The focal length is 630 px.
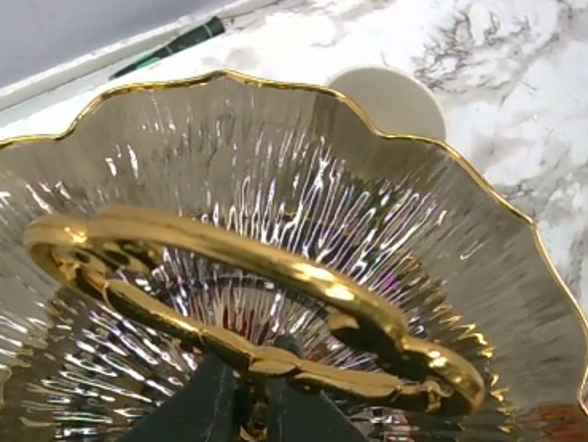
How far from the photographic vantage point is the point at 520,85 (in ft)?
1.72

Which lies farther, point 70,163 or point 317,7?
point 317,7

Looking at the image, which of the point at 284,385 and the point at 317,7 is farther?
the point at 317,7

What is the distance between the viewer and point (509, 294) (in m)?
0.15

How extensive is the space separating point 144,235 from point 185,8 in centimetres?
42.0

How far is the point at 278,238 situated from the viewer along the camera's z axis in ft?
0.52

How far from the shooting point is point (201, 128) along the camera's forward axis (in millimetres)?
163

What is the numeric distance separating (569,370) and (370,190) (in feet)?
0.21

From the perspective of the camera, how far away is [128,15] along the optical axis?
472 millimetres

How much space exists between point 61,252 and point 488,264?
0.335ft

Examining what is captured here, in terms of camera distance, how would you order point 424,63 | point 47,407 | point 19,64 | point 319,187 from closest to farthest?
point 47,407, point 319,187, point 19,64, point 424,63

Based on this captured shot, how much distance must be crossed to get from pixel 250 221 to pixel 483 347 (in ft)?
0.21

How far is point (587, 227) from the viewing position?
0.48 meters

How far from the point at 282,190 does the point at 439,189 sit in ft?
0.13

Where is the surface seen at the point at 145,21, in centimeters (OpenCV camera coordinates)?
(-11.3, -15.1, 48.7)

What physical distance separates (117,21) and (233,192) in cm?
35.9

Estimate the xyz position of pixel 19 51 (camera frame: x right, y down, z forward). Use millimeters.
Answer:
(-190, -116, 438)

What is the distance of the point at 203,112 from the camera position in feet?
0.54

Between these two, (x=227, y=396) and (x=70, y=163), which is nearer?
(x=227, y=396)

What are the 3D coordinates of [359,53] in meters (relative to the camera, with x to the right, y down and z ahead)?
(0.052, -0.133, 0.511)

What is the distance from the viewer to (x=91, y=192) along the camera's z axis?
0.15 metres

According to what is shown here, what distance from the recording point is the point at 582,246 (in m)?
0.47

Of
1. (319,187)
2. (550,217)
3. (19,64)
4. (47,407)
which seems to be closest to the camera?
(47,407)
